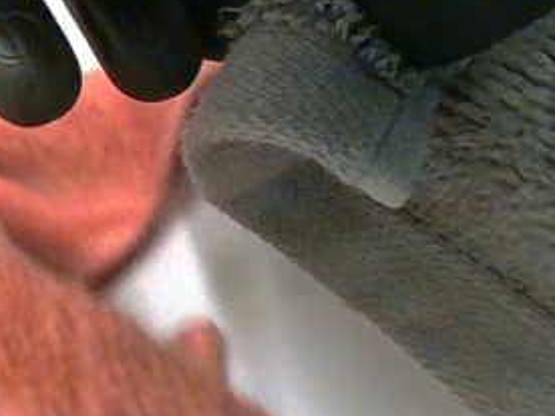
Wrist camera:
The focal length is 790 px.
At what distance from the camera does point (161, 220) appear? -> About 22.6 centimetres.
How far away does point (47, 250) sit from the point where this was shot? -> About 23.0 centimetres.
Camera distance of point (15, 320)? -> About 9.1 centimetres.
